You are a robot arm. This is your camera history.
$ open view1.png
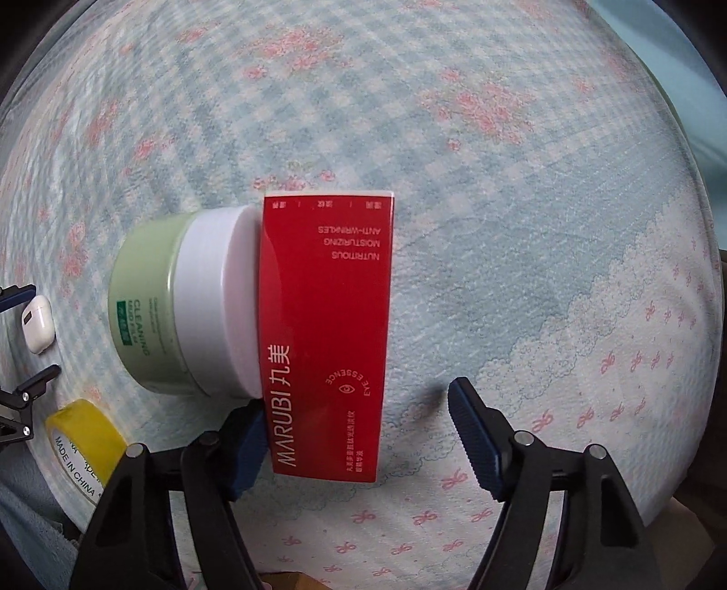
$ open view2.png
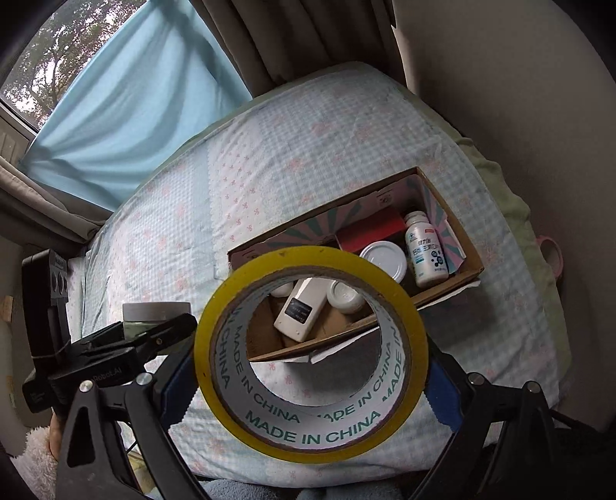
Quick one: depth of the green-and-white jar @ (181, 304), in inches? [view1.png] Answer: roughly 2.3 inches
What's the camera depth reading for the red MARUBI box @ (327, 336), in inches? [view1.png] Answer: roughly 3.1 inches
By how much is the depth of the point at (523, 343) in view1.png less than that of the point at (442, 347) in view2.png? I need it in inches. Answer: 6.8 inches
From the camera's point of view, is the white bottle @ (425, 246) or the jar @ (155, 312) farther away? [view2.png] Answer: the white bottle
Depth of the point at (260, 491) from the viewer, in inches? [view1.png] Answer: roughly 4.9 inches
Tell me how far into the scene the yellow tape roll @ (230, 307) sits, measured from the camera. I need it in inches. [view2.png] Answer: roughly 3.4 inches
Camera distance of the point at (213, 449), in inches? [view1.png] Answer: roughly 2.4 inches
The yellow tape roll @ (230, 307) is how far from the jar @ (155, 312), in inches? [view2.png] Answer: roughly 4.6 inches
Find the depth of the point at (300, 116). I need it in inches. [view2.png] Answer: roughly 21.0 inches
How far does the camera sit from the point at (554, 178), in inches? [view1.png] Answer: roughly 3.8 inches
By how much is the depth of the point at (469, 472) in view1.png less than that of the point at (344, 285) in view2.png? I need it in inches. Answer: 8.1 inches
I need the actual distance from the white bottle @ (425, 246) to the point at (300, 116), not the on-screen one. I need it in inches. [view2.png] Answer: roughly 18.4 inches
